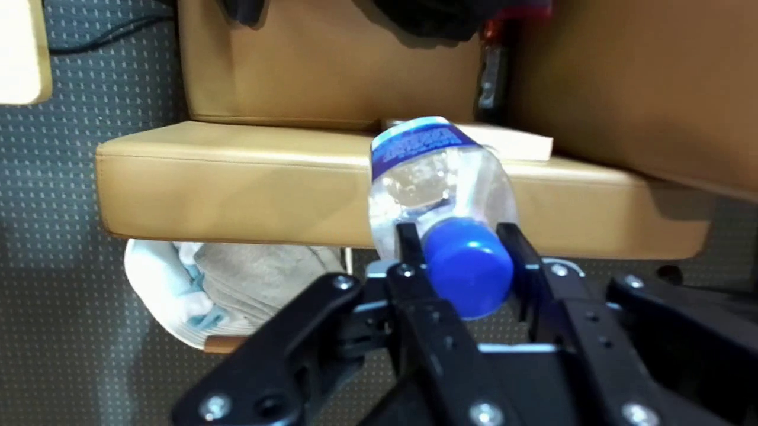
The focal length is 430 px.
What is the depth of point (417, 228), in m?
0.172
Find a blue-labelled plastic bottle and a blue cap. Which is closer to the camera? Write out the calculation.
Blue-labelled plastic bottle: pixel (438, 183), depth ≈ 17.9 cm
Blue cap: pixel (471, 272), depth ≈ 14.6 cm
Comparison: 14.6 < 17.9
Closer to the camera: blue cap
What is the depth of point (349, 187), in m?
0.445
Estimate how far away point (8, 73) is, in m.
0.395
